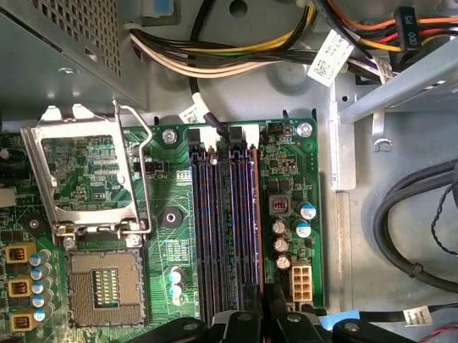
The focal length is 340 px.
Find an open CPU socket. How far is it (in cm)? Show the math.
Location: (104, 292)
Edge pixels: (68, 290), (144, 287)
Apparent span = √((144 − 68)² + (290 − 287)²) = 76 px
Actual span ≈ 4.1 cm
Depth = focal length × actual span ÷ apparent span = 340 × 4.1 ÷ 76 = 18.3 cm
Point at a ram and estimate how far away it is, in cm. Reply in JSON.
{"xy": [257, 238], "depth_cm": 17.1}
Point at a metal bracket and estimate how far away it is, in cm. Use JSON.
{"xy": [425, 77], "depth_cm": 9.7}
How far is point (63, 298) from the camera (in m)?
0.183
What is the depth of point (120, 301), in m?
0.181
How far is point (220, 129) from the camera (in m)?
0.167
